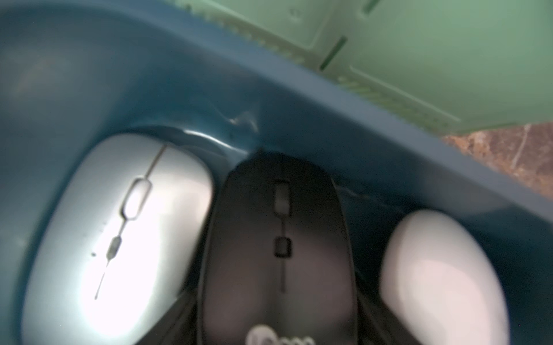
| the spot at pixel [282, 174] z-depth | 84 mm. |
| depth at the spot at pixel [289, 283] | 66 mm. |
| distance camera to the spot at pixel [349, 41] | 70 mm. |
| depth to the spot at pixel [92, 155] | 80 mm. |
| camera-to-spot at pixel [118, 222] distance | 76 mm. |
| the spot at pixel [453, 102] observed depth | 82 mm. |
| real distance the spot at pixel [453, 102] to the spot at pixel [412, 306] | 78 mm. |
| the spot at pixel [282, 174] to the spot at pixel [118, 222] straight line | 68 mm. |
